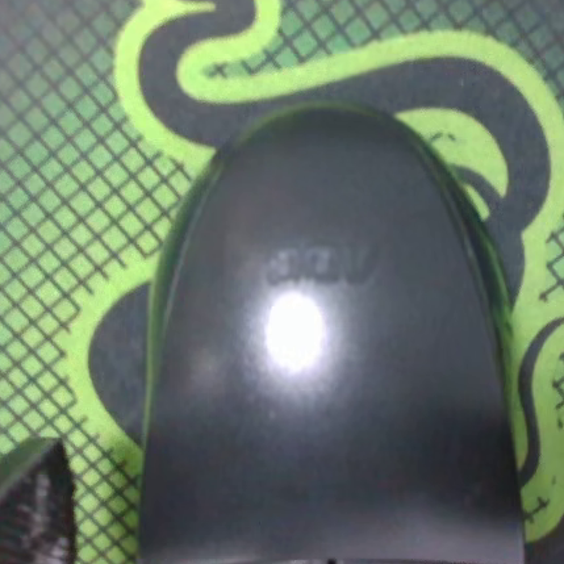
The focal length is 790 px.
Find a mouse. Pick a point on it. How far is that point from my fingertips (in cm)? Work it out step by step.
Where the fingertips would meet: pixel (363, 493), depth ~ 12.0 cm
Mouse: pixel (328, 364), depth ~ 10.2 cm
Forward = object depth - fingertip depth = 10.2 - 12.0 = -1.8 cm
Right of the fingertips ~ -0.5 cm
Down from the fingertips ~ -2.1 cm
Straight-line distance = sqrt(forward**2 + right**2 + down**2) = sqrt((-1.8)**2 + (-0.5)**2 + (-2.1)**2) = 2.8 cm
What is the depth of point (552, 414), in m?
0.14
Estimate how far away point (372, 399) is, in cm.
10.2
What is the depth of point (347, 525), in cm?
10.4
